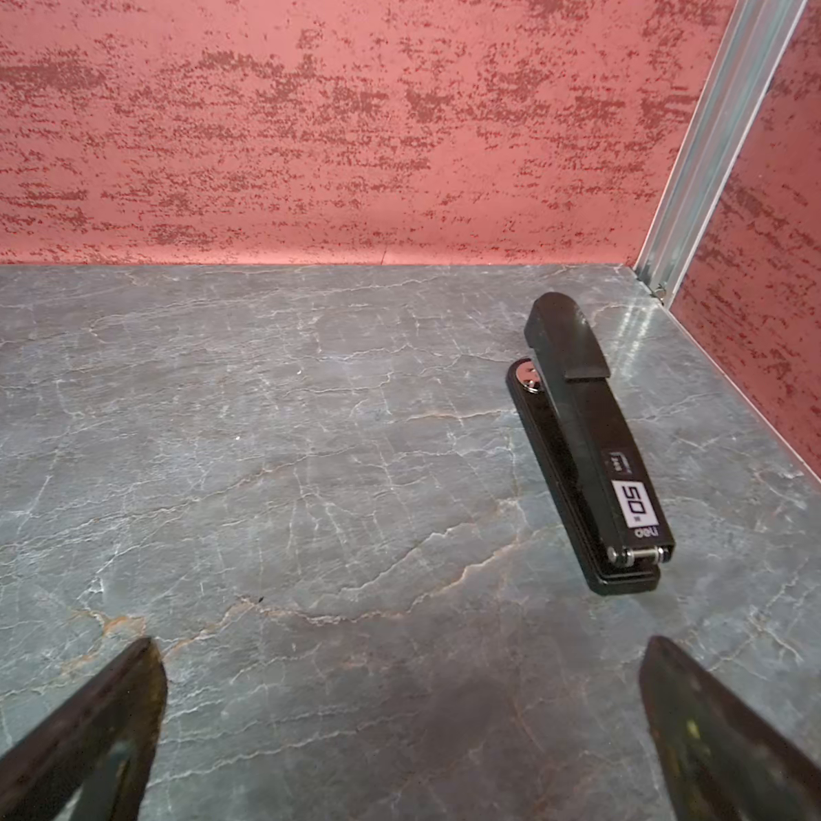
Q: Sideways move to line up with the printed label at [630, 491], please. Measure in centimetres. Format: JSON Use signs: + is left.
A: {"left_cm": -9.7}
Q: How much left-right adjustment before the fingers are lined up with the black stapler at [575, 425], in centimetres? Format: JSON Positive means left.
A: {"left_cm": -8.1}
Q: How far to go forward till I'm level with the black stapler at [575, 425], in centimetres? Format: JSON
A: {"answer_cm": 13.4}
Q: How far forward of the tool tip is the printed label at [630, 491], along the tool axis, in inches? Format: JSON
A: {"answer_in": 4.0}
